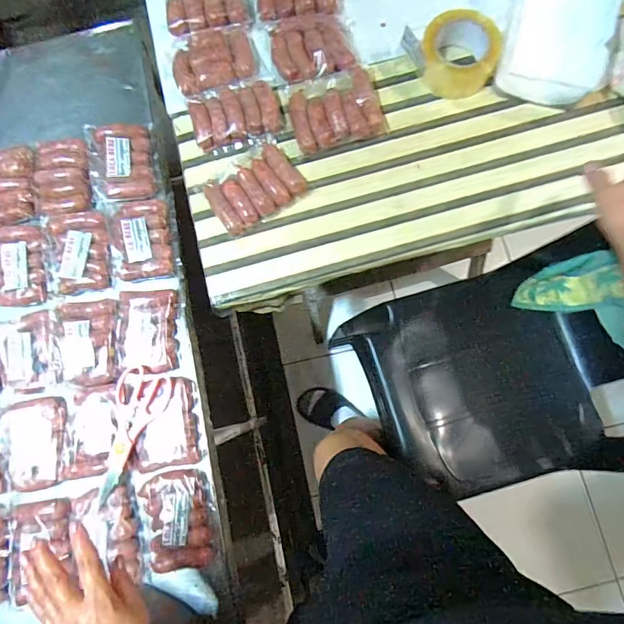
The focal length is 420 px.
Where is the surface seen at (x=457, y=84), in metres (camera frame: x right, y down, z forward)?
(0.222, -0.348, 0.643)

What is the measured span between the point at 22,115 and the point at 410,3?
0.699m

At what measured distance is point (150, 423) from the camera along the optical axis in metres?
0.616

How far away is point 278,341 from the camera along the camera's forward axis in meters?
1.297

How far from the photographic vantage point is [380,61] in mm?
669

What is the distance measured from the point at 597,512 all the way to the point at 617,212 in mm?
1086

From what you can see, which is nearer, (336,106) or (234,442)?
(336,106)

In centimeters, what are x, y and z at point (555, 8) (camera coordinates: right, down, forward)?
(37.1, -46.3, 64.1)

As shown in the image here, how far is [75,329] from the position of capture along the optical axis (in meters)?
0.632

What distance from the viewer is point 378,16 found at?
714mm

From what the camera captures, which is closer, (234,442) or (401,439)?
(401,439)

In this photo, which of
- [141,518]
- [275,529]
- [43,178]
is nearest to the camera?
[141,518]

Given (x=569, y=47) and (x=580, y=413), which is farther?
(x=580, y=413)

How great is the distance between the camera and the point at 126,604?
1.350ft

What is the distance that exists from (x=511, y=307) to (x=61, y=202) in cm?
80.9

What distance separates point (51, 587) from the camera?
0.402 metres

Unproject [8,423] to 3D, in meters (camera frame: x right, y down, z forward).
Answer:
(-0.452, 0.166, 0.626)

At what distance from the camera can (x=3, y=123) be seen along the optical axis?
73.9 centimetres

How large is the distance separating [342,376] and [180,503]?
2.431 feet

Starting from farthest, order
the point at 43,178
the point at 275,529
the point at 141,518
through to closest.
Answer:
the point at 275,529, the point at 43,178, the point at 141,518

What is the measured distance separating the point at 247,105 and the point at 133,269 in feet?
1.004

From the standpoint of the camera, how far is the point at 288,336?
1.310 metres

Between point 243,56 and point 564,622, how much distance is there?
50.47 inches
